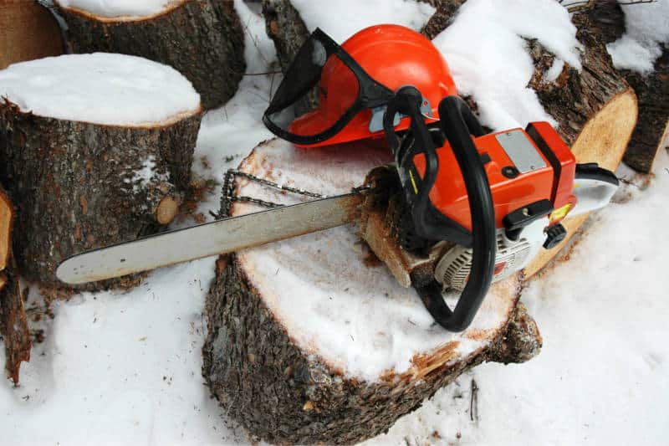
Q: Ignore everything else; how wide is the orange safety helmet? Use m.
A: About 0.193 m.
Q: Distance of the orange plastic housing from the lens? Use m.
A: About 0.904 m.
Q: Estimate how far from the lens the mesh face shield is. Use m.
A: About 1.130 m.
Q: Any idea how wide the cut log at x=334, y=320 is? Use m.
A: About 0.464 m.
